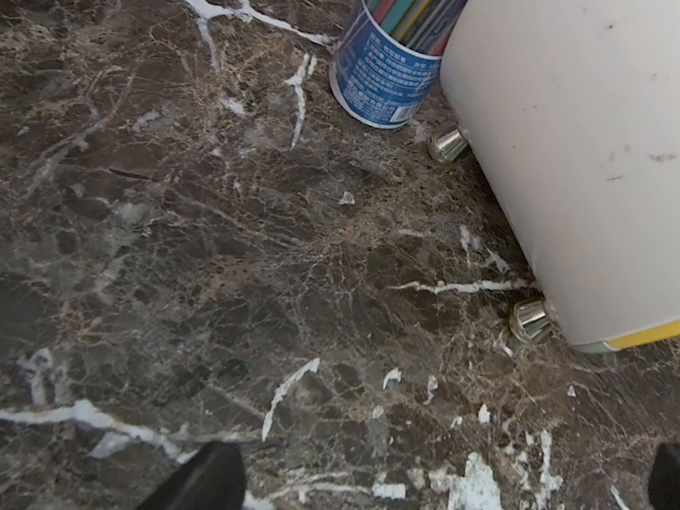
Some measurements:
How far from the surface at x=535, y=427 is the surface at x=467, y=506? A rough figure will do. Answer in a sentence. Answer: That's roughly 63 mm.
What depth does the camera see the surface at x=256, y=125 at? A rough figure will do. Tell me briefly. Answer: About 297 mm.
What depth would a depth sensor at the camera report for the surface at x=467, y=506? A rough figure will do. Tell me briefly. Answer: 264 mm from the camera.
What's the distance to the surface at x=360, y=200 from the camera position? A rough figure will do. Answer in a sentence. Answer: The surface at x=360, y=200 sits about 302 mm away.
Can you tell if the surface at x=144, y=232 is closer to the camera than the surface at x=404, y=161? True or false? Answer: True.
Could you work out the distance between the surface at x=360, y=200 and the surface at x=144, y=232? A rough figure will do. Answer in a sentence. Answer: They're about 115 mm apart.
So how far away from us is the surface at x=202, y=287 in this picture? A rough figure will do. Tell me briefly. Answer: Somewhere near 261 mm.
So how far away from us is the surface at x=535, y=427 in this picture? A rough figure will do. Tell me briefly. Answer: Looks like 289 mm.
